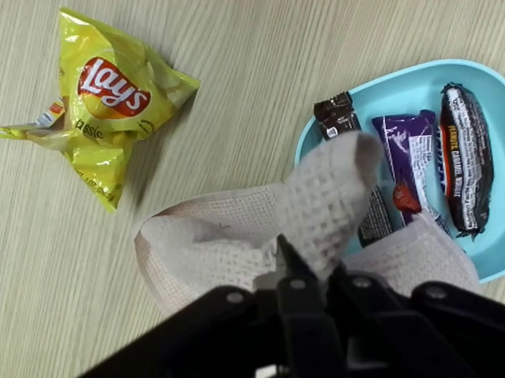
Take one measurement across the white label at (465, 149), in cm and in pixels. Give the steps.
Actual size ~ 11.1 cm
Endpoints: (458, 91), (476, 227)
Apparent size = sqrt((476 - 458)**2 + (227 - 91)**2) = 137 px
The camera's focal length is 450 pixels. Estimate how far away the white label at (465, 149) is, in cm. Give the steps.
Depth = focal length * actual size / apparent size = 450 * 11.1 / 137 = 36.5 cm
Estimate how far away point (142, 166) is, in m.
0.440
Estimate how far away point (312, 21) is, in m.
0.402
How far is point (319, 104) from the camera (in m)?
0.375
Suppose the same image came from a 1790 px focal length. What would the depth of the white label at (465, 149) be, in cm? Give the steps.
Depth = focal length * actual size / apparent size = 1790 * 11.1 / 137 = 145.0 cm
